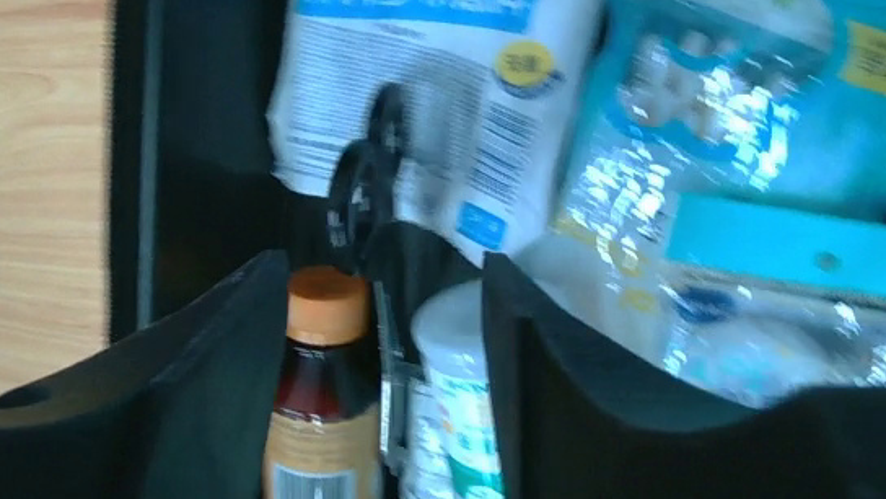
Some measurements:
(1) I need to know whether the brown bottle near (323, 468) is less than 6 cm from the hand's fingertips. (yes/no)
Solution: no
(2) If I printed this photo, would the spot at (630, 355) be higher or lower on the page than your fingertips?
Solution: lower
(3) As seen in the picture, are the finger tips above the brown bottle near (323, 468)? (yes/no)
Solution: yes
